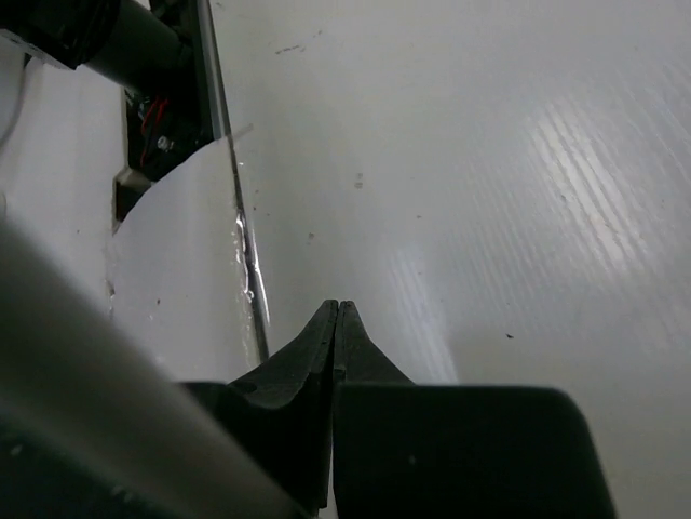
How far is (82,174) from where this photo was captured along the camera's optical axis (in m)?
0.427

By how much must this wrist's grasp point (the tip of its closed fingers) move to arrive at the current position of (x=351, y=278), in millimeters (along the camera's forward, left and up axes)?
(65, -4, 8)

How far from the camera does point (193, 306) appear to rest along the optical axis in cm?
27.1

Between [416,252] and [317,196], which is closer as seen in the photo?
[416,252]

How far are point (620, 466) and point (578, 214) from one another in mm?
88

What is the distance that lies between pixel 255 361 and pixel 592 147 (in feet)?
0.624

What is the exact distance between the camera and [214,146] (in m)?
0.299

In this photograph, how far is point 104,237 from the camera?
14.53 inches

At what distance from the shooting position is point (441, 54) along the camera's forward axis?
215 millimetres

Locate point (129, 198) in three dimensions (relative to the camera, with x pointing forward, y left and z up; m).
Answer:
(0.360, 0.193, 0.050)

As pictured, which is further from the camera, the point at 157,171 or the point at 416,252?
the point at 157,171

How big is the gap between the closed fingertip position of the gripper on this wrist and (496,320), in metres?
0.066

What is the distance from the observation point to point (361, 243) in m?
0.216

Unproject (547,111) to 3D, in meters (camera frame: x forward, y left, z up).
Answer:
(0.177, -0.081, 0.061)

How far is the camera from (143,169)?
13.63 inches

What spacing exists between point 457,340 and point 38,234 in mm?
479

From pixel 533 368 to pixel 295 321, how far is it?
12.1cm

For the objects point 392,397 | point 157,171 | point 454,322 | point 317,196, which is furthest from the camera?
point 157,171

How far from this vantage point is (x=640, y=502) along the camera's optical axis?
5.19 inches

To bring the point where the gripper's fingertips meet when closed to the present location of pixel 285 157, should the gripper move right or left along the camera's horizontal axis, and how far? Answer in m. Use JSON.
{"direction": "left", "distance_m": 0.037}

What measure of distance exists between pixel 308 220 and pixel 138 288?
15.6 cm

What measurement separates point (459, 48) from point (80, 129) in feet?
1.422

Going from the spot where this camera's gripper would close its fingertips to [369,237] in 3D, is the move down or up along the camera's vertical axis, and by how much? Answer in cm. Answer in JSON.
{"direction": "up", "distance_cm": 2.9}

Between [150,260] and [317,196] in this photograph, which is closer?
[317,196]

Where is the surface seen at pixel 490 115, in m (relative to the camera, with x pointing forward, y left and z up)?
(0.192, -0.062, 0.064)

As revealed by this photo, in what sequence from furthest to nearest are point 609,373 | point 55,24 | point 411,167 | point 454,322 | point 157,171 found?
point 157,171 → point 55,24 → point 411,167 → point 454,322 → point 609,373

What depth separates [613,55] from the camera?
168mm
